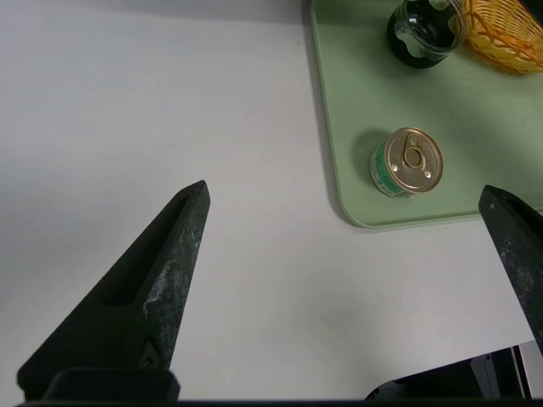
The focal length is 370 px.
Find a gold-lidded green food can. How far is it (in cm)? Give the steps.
Pixel: (407, 161)
Endpoints: (380, 190), (434, 141)
Span in the image = √((434 − 380)² + (190 − 141)²) = 73 px
True span ≈ 7.2 cm
Distance = focal length × true span ÷ span in the image = 370 × 7.2 ÷ 73 = 36.5 cm
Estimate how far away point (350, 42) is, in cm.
39.5
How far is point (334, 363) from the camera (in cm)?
32.6
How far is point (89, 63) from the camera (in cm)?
31.0
